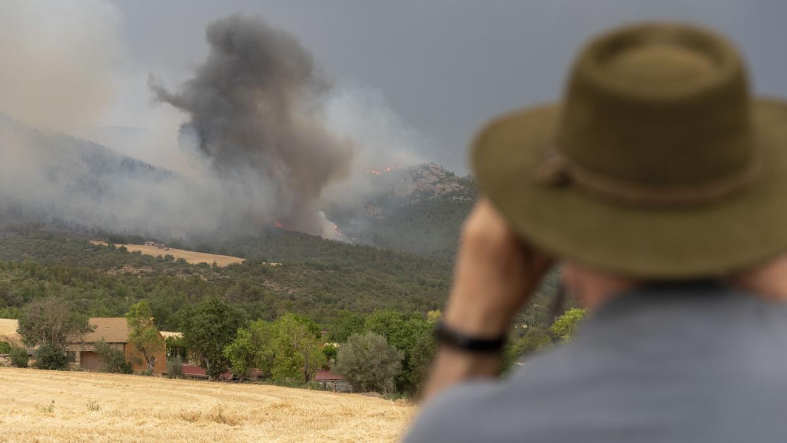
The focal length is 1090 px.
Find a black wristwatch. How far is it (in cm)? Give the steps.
Location: (467, 340)
Endpoints: (434, 333), (502, 348)
Size in the image = sqrt((502 - 434)**2 + (348 - 333)**2) = 70 px
True size ~ 6.8 cm
Depth = focal length * true size / size in the image = 1090 * 6.8 / 70 = 105.9 cm
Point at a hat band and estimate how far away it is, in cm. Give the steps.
Location: (640, 191)
Endpoints: (539, 177), (748, 182)
Size in the image = sqrt((748 - 539)**2 + (182 - 177)**2) = 209 px
True size ~ 18.7 cm
Depth = focal length * true size / size in the image = 1090 * 18.7 / 209 = 97.5 cm
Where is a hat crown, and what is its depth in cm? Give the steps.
Location: (658, 109)
Endpoints: (562, 107), (747, 110)
Size in the image = sqrt((747 - 562)**2 + (110 - 107)**2) = 185 px
True size ~ 16.5 cm
Depth = focal length * true size / size in the image = 1090 * 16.5 / 185 = 97.2 cm
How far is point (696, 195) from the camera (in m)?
0.96
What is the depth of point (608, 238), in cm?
96.3
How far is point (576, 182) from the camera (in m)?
0.99
